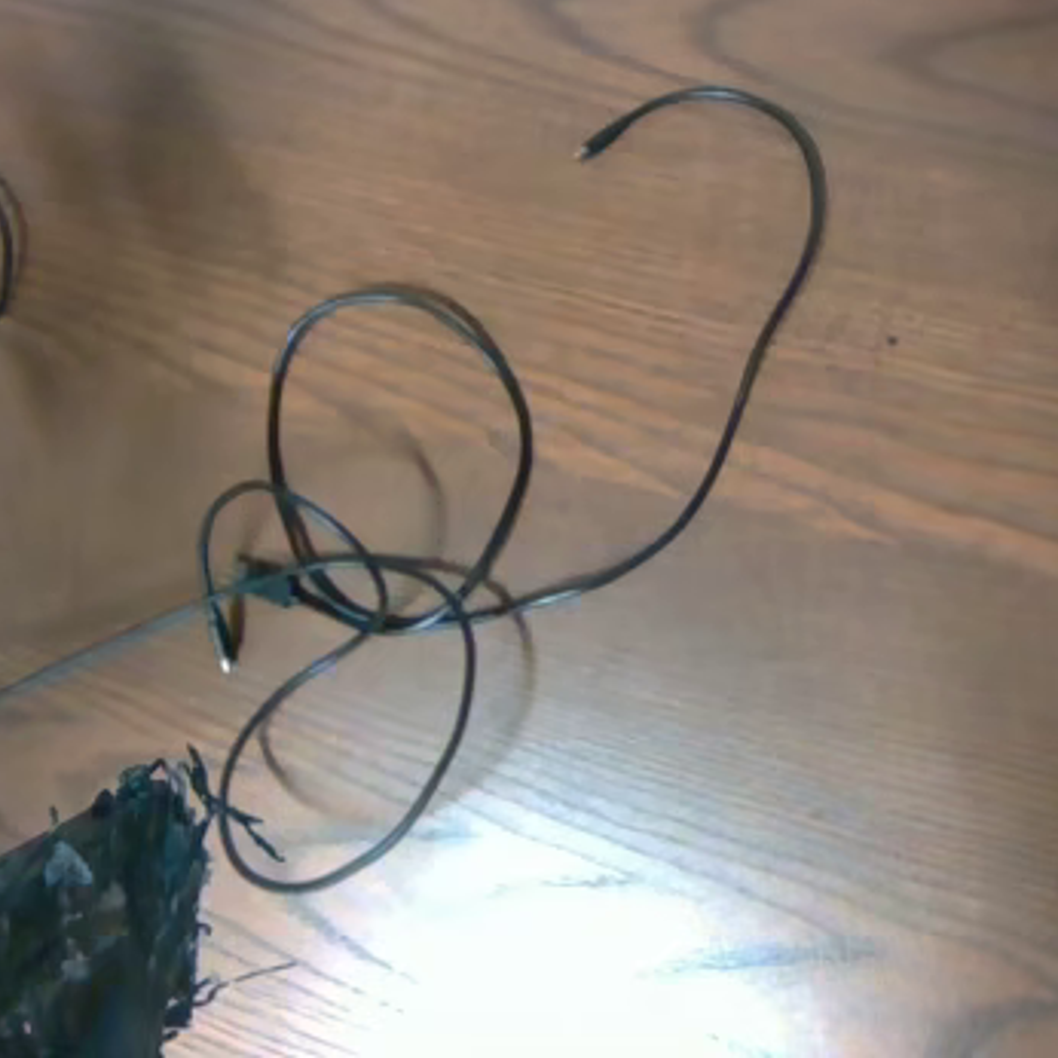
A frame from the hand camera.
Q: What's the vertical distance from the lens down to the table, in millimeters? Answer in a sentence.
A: The camera is 475 millimeters above the table.
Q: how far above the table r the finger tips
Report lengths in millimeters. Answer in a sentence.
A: To bring its tips level with the table, the hand must descend 377 millimeters.
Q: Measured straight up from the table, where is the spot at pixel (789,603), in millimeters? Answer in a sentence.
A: Measured up from the table, the spot at pixel (789,603) is at 0 millimeters.
